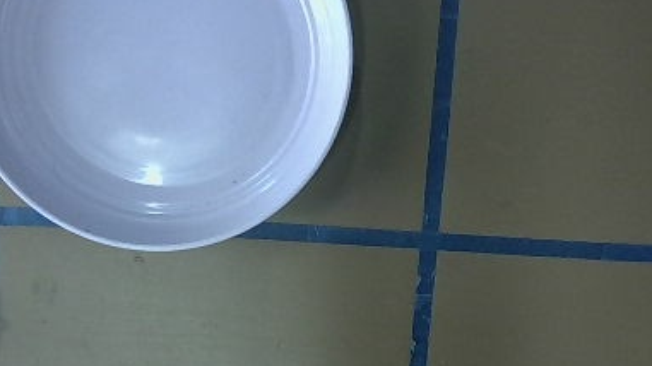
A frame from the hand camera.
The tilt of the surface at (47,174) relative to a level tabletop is 42°.
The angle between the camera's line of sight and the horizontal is 84°.
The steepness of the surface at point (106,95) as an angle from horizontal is 1°.
